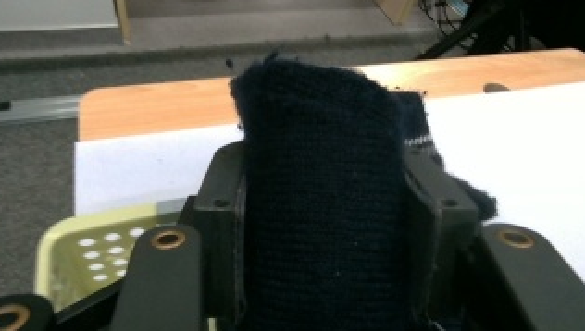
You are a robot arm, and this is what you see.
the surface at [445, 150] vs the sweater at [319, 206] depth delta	14.7 inches.
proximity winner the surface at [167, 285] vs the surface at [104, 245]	The surface at [167, 285].
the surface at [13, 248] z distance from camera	35.3 inches.
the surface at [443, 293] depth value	3.1 inches.
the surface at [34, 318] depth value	2.2 inches.
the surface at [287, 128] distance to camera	3.4 inches.
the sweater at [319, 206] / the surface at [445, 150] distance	16.1 inches.
